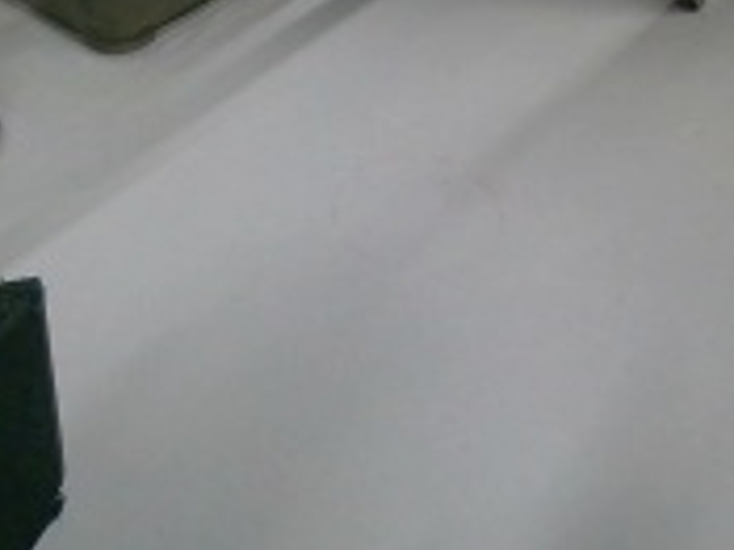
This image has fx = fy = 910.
point (346,468) distance from lens (metres):
0.168
3D distance between point (434,304) and point (694,295) (metres):
0.059
viewer distance to point (123,501) (metres):
0.161
deeper of point (719,522) and point (434,304):
point (434,304)
depth at point (694,295) (metres):
0.200
point (106,472) range from camera (metres):
0.164
measured depth of point (136,245) (metres):
0.199
